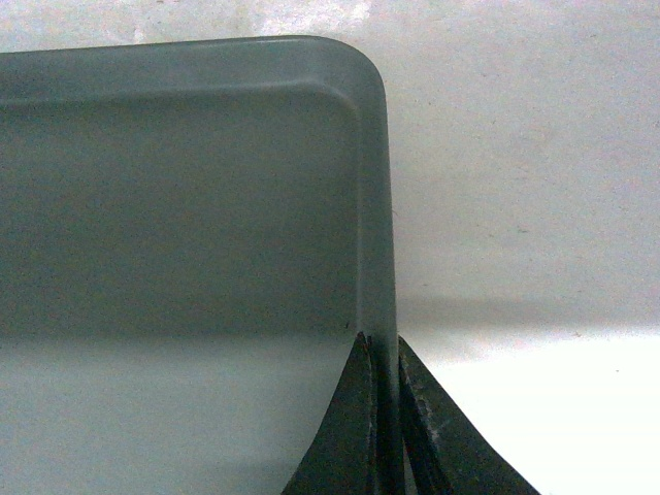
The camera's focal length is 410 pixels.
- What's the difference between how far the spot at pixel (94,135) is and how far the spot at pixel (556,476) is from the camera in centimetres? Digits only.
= 6
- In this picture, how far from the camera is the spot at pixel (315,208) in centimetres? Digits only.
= 14
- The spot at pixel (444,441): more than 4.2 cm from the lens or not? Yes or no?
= Yes.
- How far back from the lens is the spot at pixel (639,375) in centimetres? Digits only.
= 11
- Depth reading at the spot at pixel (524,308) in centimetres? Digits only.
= 12
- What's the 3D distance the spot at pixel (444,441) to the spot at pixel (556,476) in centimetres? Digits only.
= 5
